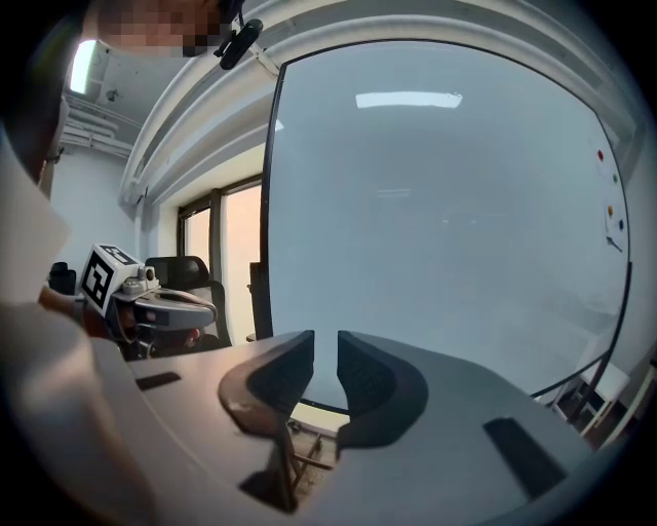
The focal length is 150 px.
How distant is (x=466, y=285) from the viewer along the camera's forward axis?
0.594ft

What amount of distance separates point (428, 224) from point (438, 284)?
0.087 m

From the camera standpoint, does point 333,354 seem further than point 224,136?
No

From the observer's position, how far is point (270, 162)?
10.56 inches

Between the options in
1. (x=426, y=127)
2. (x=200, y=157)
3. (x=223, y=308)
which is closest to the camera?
(x=426, y=127)

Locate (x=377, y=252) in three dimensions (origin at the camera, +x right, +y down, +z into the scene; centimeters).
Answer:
(7.0, -1.0, 22.0)

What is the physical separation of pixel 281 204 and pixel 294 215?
0.111 ft

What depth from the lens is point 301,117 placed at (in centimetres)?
24.4

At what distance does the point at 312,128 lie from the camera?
0.783 ft

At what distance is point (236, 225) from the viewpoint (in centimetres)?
124.4

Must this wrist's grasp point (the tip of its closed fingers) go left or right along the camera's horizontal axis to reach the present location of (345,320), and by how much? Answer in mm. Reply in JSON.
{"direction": "right", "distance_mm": 33}

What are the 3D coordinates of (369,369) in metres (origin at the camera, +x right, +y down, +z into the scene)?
(0.022, 0.061, 0.074)

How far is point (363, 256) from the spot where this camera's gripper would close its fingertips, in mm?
145

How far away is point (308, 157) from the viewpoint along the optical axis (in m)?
0.244

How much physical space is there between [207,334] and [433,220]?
3.558ft

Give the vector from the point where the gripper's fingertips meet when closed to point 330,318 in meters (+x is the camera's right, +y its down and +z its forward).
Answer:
(0.008, 0.046, 0.140)

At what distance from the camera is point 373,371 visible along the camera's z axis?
0.071 metres

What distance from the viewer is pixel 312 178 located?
24.4 cm

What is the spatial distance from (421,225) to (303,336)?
205 mm

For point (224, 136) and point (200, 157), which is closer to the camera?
point (224, 136)

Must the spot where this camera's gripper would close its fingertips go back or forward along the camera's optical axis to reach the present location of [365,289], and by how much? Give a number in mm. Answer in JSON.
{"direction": "forward", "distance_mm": 121}

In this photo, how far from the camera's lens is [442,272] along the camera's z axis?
19.2 cm

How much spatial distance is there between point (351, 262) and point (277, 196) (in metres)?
0.179

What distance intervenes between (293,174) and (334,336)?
11.49 inches

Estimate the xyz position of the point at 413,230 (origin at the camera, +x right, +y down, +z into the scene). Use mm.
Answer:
(119, -41, 203)

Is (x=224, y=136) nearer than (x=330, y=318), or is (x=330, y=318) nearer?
(x=330, y=318)

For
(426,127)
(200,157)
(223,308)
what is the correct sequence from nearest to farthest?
1. (426,127)
2. (223,308)
3. (200,157)
